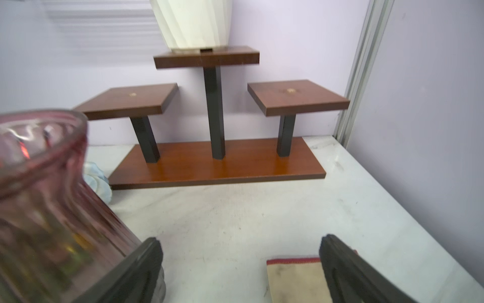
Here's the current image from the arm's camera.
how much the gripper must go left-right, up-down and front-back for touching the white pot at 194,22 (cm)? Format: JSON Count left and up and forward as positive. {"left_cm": 6.5, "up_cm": 12.8, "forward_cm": 22.3}
